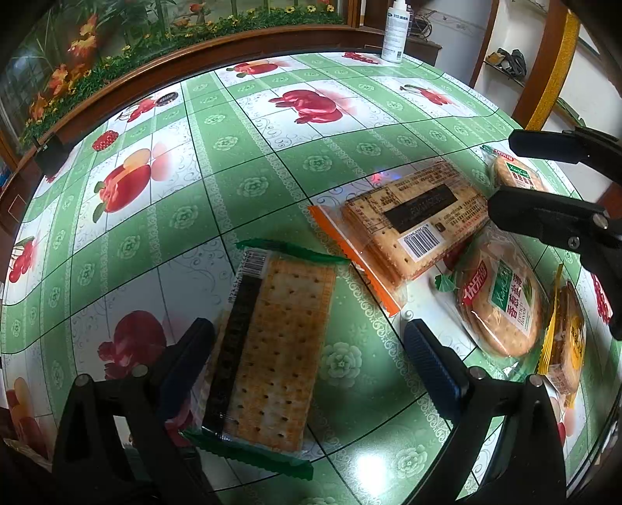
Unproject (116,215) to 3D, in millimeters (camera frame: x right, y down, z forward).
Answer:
(-157, -34, 146)

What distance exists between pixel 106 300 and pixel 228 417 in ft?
0.372

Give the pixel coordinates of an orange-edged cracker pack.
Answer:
(404, 229)

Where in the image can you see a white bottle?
(396, 30)

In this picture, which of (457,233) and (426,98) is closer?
(457,233)

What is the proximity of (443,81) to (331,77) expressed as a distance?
242 millimetres

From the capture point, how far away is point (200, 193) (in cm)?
15.3

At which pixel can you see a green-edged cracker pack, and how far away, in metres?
(271,349), 0.091 metres

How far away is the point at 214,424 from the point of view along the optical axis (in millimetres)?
72

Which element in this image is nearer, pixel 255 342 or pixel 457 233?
pixel 255 342

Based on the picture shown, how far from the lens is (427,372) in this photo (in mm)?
79

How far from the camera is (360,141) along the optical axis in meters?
0.184

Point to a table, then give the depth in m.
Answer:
[218, 163], 0.168 m

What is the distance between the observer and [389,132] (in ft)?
0.640

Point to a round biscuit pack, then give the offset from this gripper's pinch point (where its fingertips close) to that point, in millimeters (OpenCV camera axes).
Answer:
(501,303), offset (105, -9, -33)

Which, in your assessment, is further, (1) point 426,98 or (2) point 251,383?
(1) point 426,98

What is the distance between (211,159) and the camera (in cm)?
17.1

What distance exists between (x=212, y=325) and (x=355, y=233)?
8.3 cm

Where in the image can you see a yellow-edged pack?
(565,338)

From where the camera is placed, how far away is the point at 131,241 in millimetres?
135

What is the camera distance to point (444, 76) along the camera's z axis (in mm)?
307

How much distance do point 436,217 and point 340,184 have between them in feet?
0.224

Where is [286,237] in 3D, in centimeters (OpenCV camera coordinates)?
(-1.3, -1.1, 13.6)
